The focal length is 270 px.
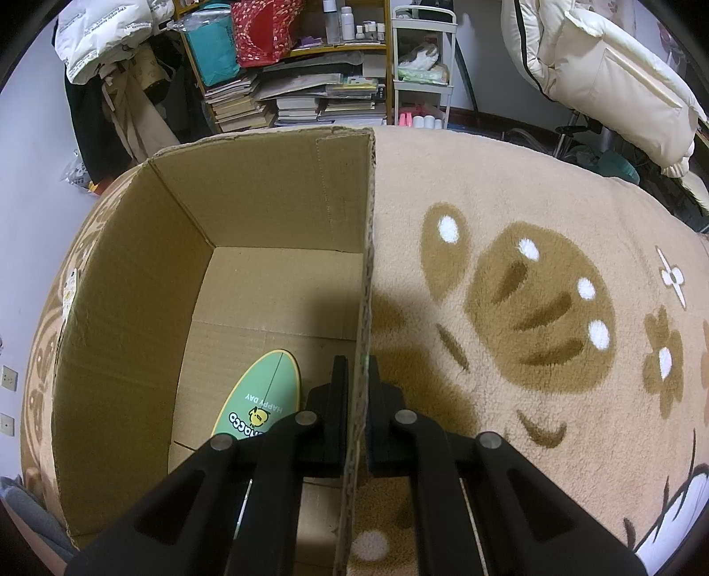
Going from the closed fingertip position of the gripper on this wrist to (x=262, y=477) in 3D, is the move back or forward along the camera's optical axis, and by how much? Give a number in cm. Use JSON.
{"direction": "back", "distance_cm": 7.5}

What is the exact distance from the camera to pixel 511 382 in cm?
15.9

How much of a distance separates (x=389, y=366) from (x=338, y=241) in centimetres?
9.4

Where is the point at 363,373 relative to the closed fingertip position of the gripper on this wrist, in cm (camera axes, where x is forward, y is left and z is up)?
(-4.2, -0.2, 1.0)

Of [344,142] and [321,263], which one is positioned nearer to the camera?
[344,142]

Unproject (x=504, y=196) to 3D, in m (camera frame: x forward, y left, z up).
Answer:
(0.239, -0.154, 0.100)

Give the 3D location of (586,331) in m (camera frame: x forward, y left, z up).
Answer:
(0.166, -0.195, -0.032)

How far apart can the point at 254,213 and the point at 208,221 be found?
4.3 centimetres

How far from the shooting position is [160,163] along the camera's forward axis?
124 millimetres

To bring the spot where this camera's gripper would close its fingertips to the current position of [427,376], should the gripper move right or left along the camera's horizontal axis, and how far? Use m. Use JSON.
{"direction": "right", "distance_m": 0.046}

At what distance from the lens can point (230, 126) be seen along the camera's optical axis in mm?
836

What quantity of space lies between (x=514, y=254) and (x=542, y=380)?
0.107 metres

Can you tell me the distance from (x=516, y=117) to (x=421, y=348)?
131.8cm

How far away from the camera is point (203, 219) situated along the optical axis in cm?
17.8

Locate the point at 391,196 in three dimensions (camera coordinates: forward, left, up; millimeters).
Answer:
(245, -34, 92)

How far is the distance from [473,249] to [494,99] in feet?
3.827

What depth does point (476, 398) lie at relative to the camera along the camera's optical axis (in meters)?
0.157

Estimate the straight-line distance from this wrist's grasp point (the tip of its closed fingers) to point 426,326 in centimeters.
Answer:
7.5

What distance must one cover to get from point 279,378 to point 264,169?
0.129 meters

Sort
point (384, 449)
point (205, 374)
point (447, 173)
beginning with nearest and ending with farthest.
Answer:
point (384, 449) → point (205, 374) → point (447, 173)

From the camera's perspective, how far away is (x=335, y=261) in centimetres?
20.4

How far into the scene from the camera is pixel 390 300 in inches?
7.68

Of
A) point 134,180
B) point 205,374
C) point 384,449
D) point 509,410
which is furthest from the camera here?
point 205,374

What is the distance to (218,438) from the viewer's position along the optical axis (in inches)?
2.56

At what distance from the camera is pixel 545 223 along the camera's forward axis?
219 mm

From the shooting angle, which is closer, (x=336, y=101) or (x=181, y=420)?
(x=181, y=420)

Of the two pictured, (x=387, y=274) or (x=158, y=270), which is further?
(x=387, y=274)
